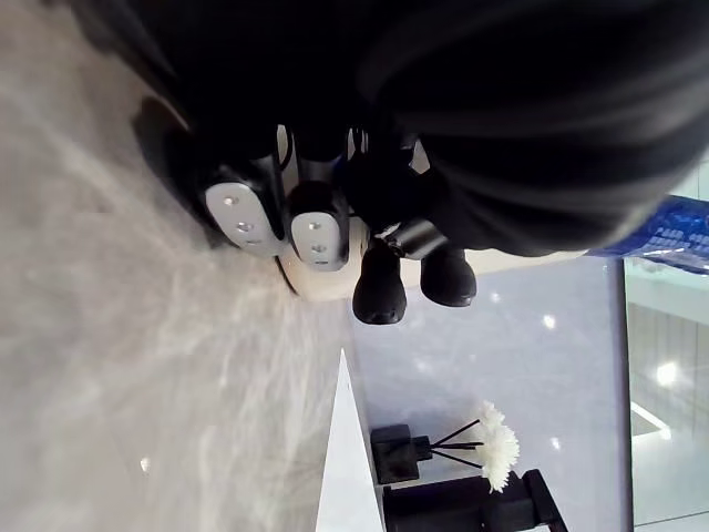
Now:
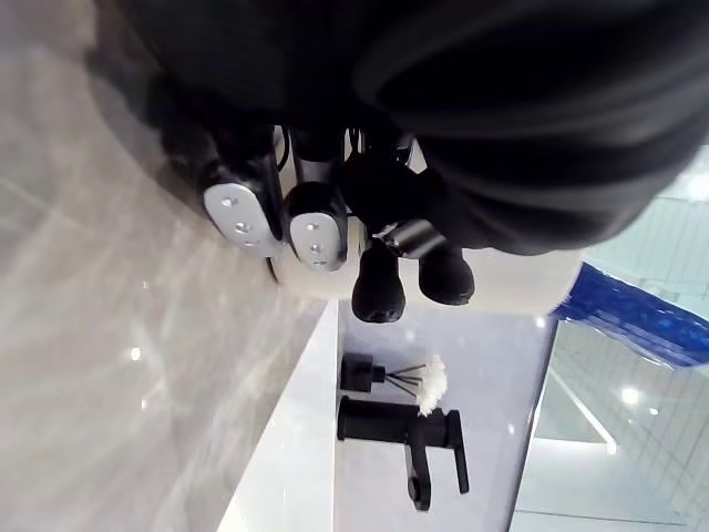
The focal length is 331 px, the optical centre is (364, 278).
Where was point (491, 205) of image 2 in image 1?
on the gripper
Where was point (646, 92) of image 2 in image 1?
on the gripper
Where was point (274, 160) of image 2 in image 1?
on the gripper
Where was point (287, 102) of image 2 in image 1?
on the gripper
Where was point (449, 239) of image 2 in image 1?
on the gripper
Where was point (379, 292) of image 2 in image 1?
on the gripper
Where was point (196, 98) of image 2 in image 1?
on the gripper
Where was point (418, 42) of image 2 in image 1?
on the gripper
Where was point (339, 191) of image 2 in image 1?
on the gripper
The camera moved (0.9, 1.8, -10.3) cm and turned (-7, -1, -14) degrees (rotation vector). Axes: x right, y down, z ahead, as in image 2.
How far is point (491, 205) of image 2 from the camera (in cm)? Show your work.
Same point in image 1: it moves with the camera, so can't triangulate
Depth ≈ 6.3 cm
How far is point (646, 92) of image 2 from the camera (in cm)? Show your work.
Same point in image 1: it moves with the camera, so can't triangulate
Depth ≈ 4.0 cm
